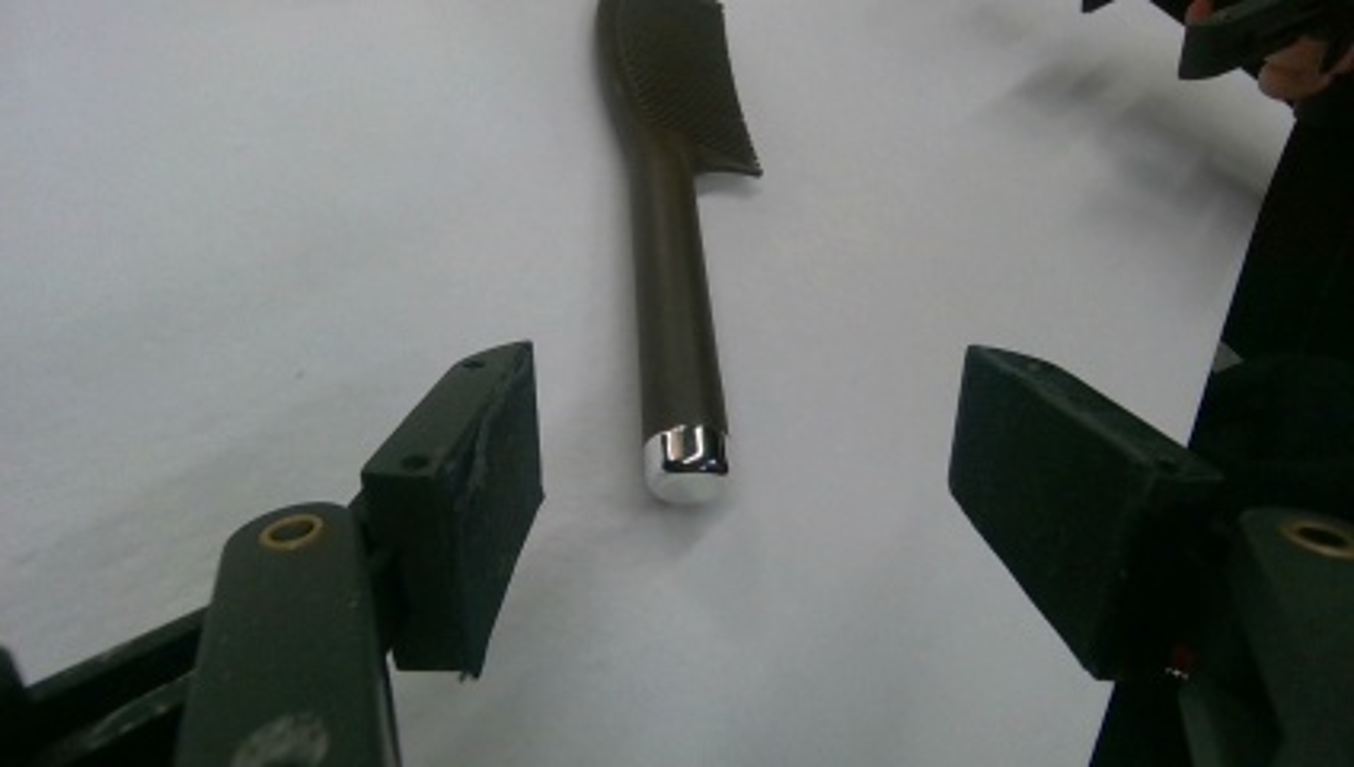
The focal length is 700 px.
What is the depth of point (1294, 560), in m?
0.061
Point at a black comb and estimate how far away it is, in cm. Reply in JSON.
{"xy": [665, 52], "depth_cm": 23.7}
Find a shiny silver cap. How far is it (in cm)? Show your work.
Location: (684, 452)
Edge pixels: (646, 464), (726, 464)
Size in the image = 726 − 646 = 80 px
Physical size ≈ 1.7 cm
Depth = focal length × physical size / size in the image = 700 × 1.7 / 80 = 14.9 cm
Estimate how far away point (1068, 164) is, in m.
0.319
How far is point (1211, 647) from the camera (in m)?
0.069
